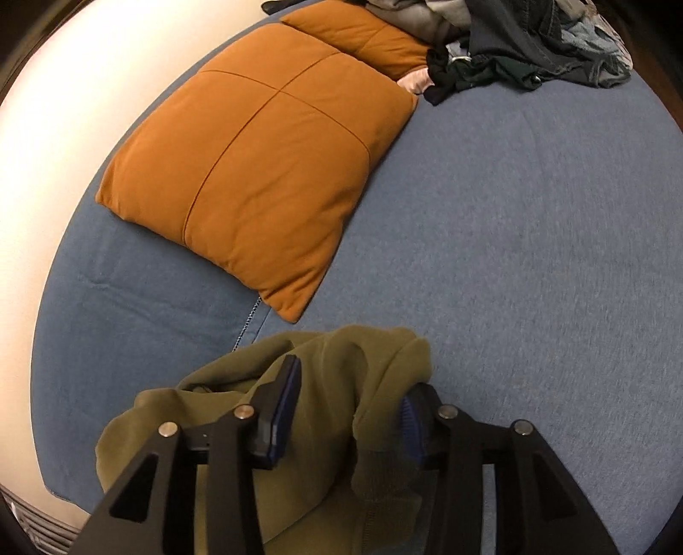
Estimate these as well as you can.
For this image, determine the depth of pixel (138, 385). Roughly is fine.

Somewhere near 29 cm.

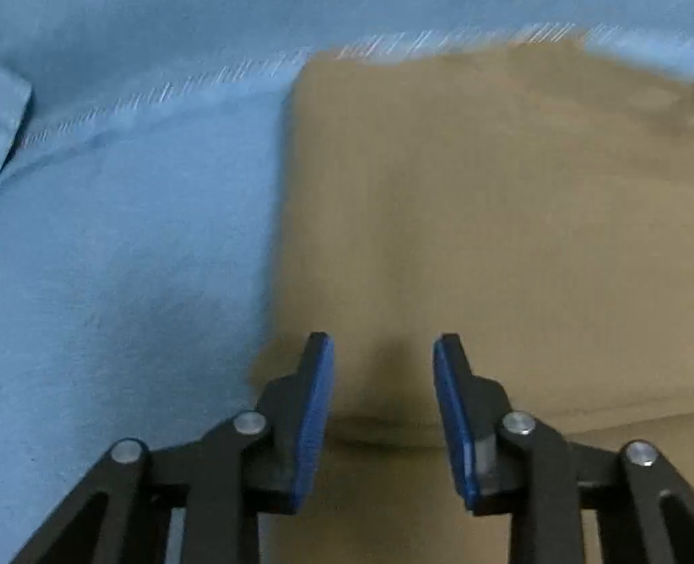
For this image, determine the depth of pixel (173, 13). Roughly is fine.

Somewhere near 25 cm.

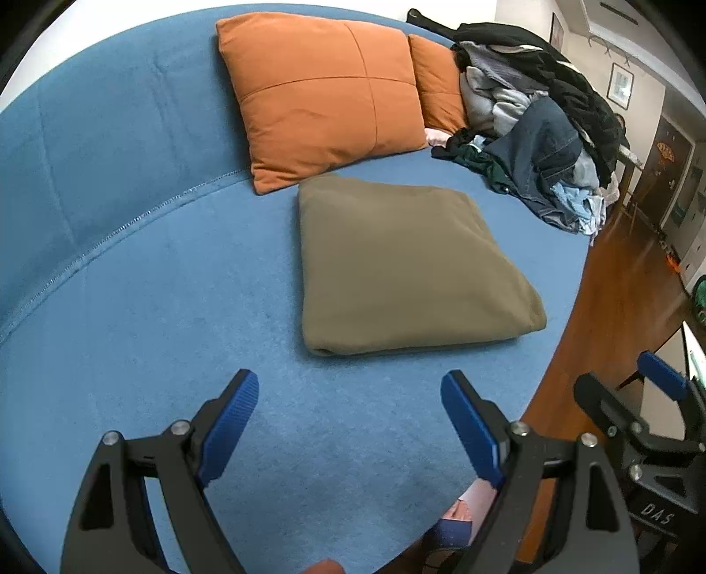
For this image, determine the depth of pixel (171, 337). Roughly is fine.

Somewhere near 31 cm.

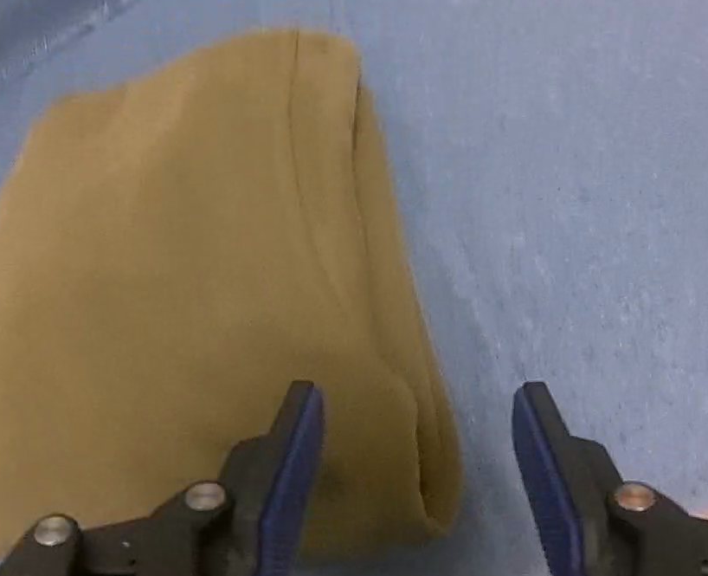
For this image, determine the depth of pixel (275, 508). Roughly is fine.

Somewhere near 8 cm.

